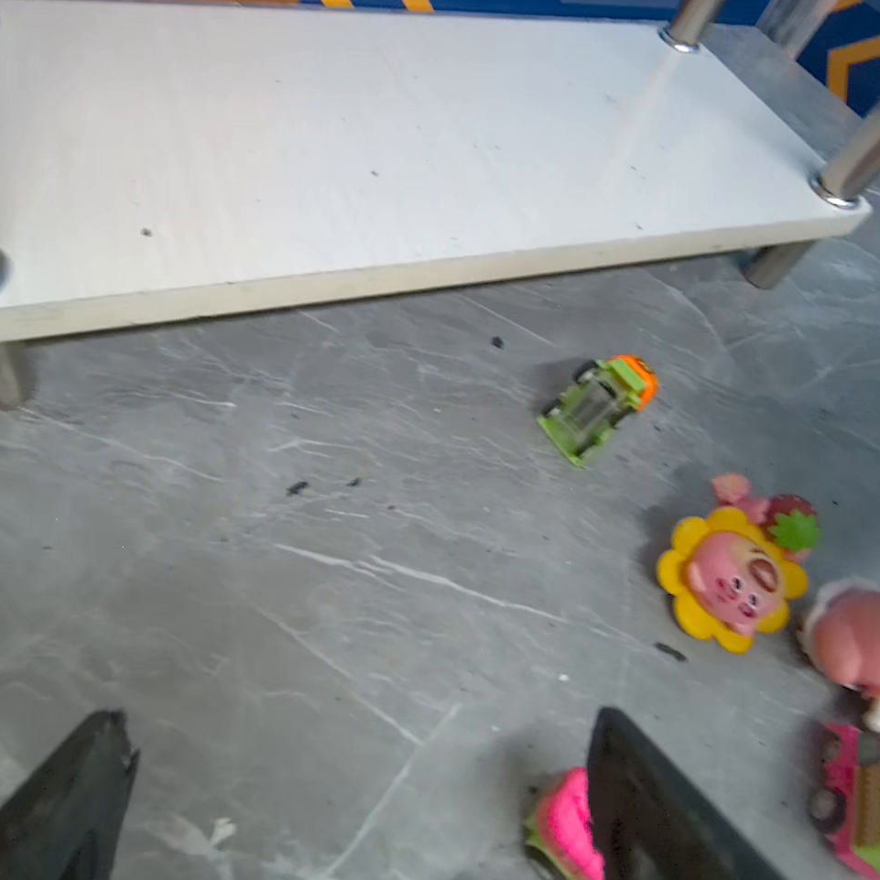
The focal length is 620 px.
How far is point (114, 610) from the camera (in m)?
0.227
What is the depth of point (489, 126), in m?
0.335
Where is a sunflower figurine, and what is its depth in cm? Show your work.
Pixel: (729, 575)
Edges: (674, 532), (775, 630)
Span in pixels = sqrt((775 - 674)**2 + (630 - 532)**2) = 141 px
Real span ~ 5.8 cm
Depth = focal length * real span / span in pixels = 620 * 5.8 / 141 = 25.5 cm
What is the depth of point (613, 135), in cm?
35.7
